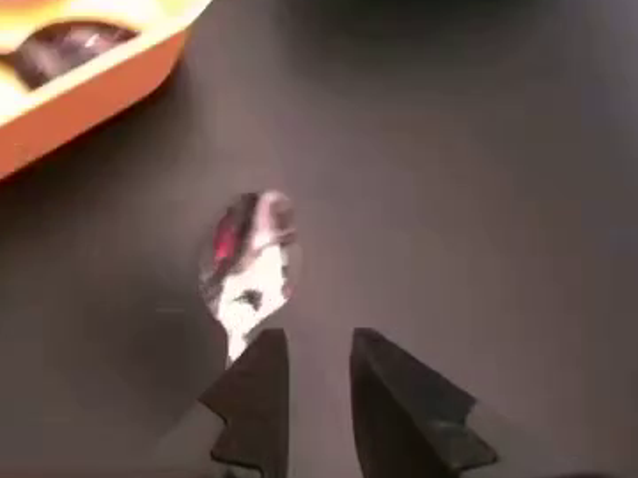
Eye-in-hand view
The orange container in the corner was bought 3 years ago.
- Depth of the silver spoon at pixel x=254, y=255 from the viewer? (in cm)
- About 21.9 cm.
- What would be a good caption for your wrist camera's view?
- A shiny spoon lies on a dark surface in front of a gripper, near an orange tray.
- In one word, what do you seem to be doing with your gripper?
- Grasping
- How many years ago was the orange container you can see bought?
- The orange container was bought 3 years ago.
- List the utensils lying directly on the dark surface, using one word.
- Spoon
